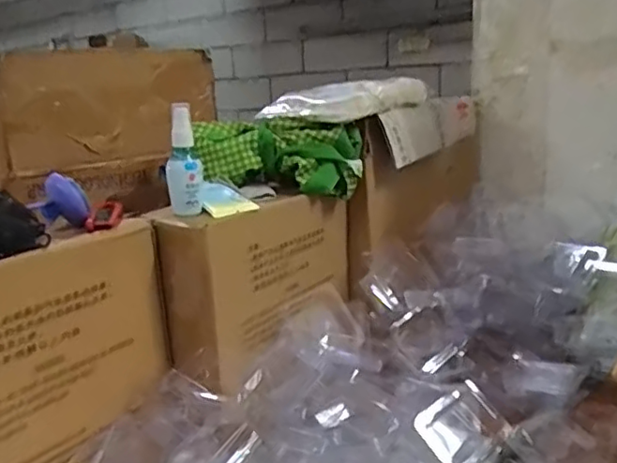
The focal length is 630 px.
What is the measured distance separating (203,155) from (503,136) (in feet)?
1.862

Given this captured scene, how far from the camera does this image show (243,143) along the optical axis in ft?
2.658

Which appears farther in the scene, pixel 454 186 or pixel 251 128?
pixel 454 186

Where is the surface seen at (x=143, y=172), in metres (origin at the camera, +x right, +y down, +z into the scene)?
(-0.238, -0.085, 0.906)

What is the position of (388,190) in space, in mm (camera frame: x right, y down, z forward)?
(119, -61, 931)

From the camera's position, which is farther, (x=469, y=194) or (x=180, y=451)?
(x=469, y=194)

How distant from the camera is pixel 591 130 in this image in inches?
39.86

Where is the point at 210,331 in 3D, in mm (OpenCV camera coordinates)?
(-105, 107, 667)

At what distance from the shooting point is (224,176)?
0.801 metres

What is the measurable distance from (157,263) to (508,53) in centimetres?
73.1

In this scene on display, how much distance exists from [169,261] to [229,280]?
72 mm

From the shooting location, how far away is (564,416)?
710 millimetres

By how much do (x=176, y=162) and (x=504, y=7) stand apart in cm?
68.1

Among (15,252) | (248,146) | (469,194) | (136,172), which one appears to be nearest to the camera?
(15,252)

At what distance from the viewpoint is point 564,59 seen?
100.4 centimetres

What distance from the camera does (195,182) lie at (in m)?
0.696

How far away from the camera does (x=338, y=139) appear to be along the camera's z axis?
80.1cm

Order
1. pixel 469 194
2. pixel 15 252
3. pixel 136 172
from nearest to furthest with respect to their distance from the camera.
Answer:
1. pixel 15 252
2. pixel 136 172
3. pixel 469 194

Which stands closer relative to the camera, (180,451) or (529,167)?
(180,451)

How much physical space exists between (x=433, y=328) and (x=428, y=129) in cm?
29.8

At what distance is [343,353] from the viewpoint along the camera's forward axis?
0.712m

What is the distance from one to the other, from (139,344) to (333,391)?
218 millimetres

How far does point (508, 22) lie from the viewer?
106.5cm
